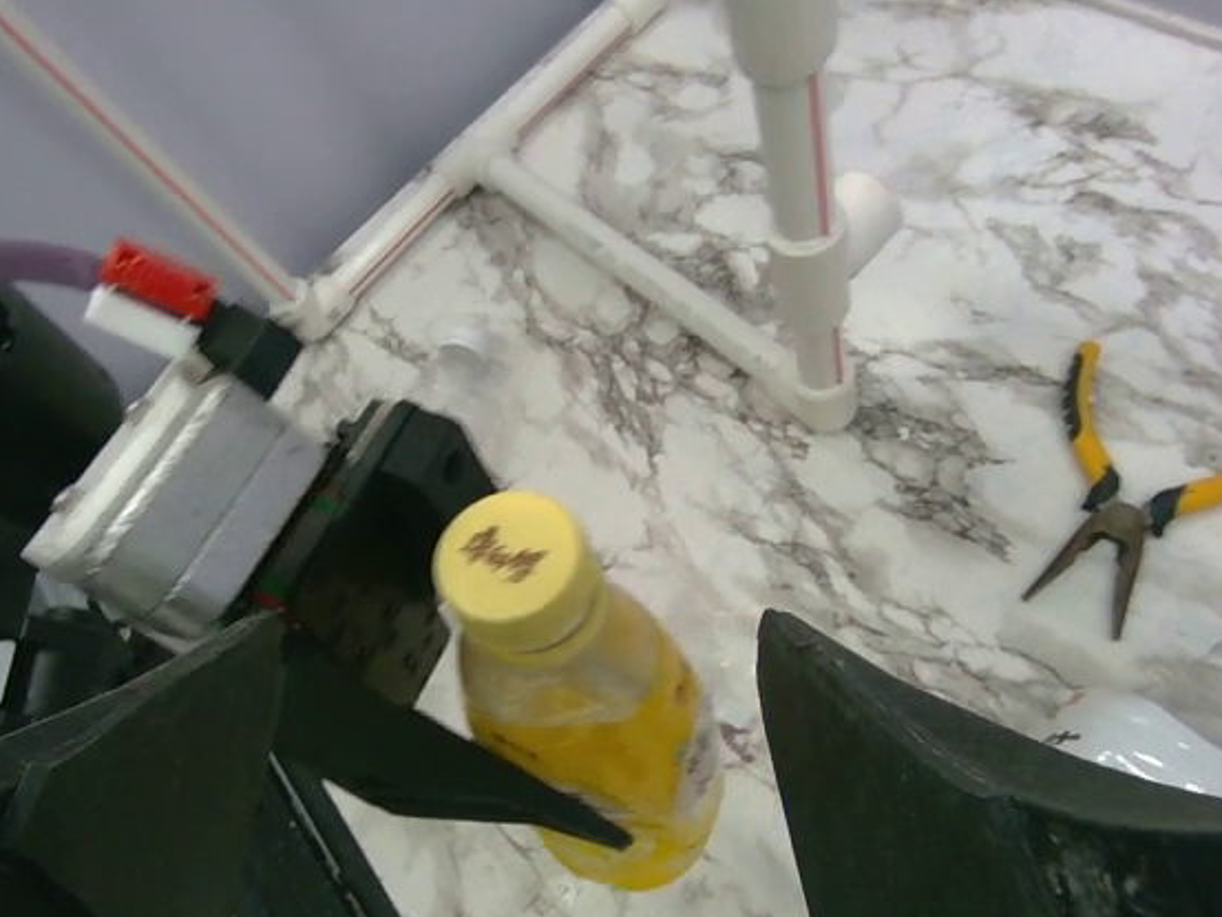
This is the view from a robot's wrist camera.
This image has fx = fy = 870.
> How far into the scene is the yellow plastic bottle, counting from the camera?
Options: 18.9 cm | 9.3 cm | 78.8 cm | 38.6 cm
18.9 cm
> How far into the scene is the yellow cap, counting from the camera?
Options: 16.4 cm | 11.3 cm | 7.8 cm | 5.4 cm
16.4 cm
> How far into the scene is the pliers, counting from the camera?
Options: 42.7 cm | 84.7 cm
42.7 cm
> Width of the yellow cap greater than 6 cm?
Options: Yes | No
No
